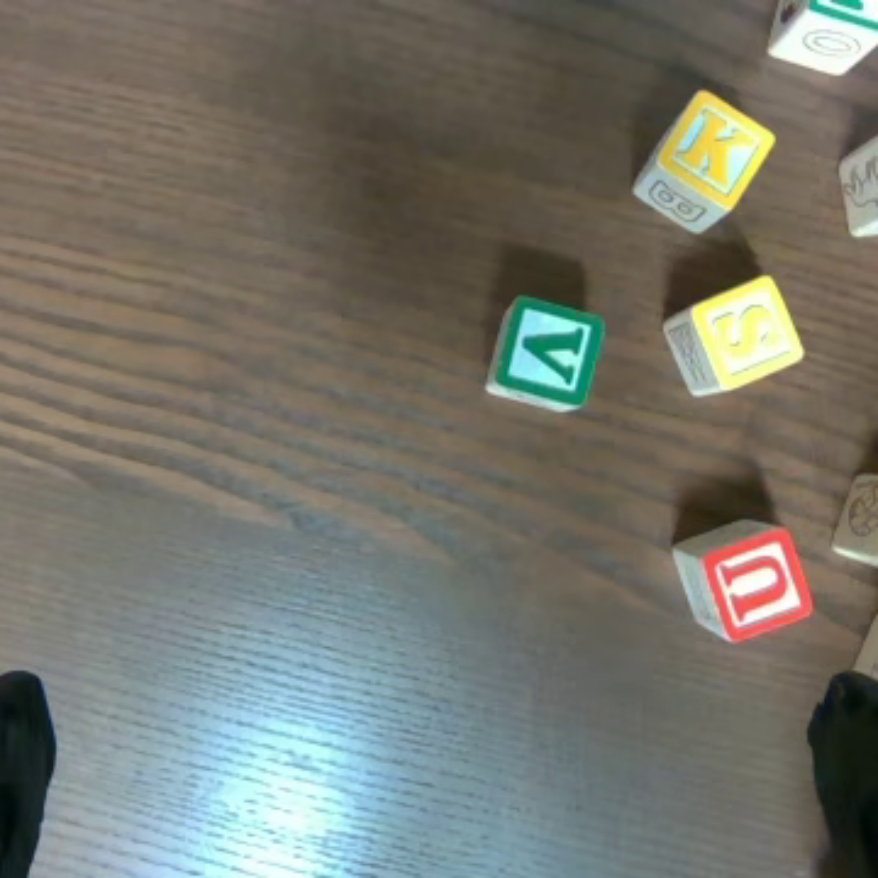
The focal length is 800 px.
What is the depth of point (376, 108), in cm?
28.9
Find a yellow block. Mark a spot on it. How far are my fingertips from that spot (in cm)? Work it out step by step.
Where the fingertips would meet: at (417, 722), depth ≈ 9.5 cm
Yellow block: at (715, 149), depth ≈ 26.0 cm
Ahead = object depth - fingertip depth = 26.0 - 9.5 = 16.5 cm
Right of the fingertips ≈ 9.7 cm
Down from the fingertips ≈ -13.0 cm
Total distance = √(ahead² + right² + down²) = √(16.5² + 9.7² + (-13.0)²) = 23.1 cm
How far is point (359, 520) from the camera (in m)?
0.28
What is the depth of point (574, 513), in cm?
28.7
